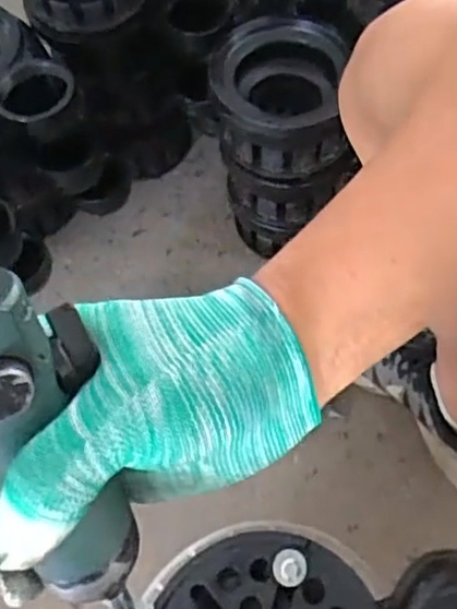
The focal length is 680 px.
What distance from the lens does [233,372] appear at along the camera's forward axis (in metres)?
0.245

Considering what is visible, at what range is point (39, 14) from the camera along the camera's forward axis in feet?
2.157

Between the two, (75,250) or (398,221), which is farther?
(75,250)

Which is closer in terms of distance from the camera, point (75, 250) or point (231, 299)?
point (231, 299)

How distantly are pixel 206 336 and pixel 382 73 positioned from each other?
0.638 feet

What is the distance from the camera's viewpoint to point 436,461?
2.343 feet

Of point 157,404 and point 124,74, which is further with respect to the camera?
point 124,74

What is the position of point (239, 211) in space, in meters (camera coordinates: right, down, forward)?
(0.013, -0.110, 0.780)

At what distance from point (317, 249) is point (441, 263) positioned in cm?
5.2

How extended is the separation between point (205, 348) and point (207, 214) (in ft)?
2.091

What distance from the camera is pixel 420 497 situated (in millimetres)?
726

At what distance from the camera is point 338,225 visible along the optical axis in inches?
10.81

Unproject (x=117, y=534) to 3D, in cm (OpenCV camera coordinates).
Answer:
(-4.2, 8.7, 28.6)

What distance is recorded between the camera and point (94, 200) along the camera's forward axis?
77.4cm

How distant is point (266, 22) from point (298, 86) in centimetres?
7.4

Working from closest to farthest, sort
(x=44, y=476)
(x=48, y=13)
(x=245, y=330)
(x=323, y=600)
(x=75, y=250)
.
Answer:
(x=44, y=476) < (x=245, y=330) < (x=323, y=600) < (x=48, y=13) < (x=75, y=250)

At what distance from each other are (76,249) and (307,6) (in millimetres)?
403

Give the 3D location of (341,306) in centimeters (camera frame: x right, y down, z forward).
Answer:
(4.5, 0.0, 26.9)

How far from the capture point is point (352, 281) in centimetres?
26.8

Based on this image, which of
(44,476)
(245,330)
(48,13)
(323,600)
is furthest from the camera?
(48,13)

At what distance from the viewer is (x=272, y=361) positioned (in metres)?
0.256

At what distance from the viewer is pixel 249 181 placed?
2.283 feet

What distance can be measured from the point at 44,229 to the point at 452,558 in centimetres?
58.3
